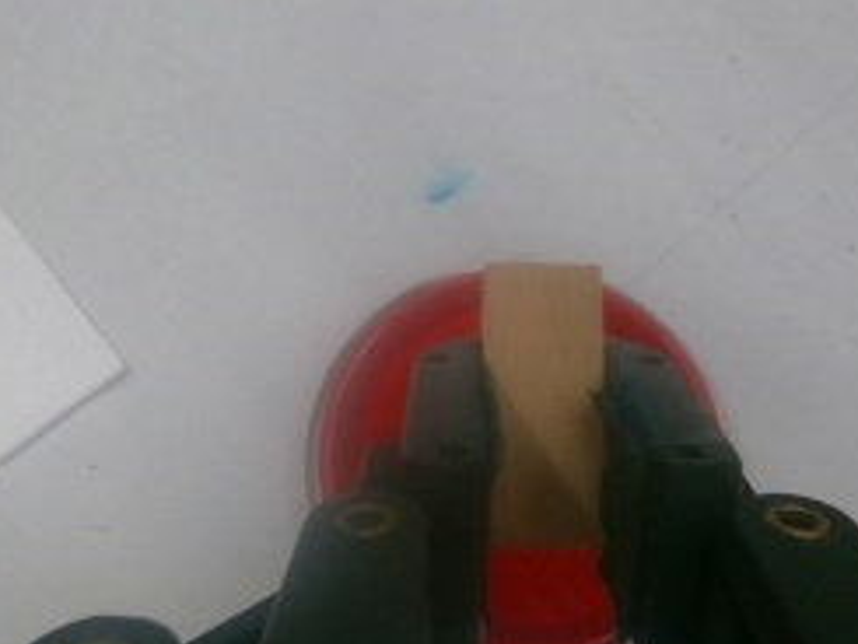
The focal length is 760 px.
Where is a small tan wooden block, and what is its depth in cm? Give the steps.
Position in the image: (541, 299)
Edge pixels: (541, 267), (547, 543)
Span in the image = sqrt((547 - 541)^2 + (543 - 267)^2) = 276 px
Physical span: about 3.4 cm
Distance from the camera = focal length * physical span / span in the image = 760 * 3.4 / 276 = 9.4 cm
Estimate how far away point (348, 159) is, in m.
0.177
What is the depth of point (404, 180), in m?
0.176
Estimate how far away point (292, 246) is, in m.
0.169
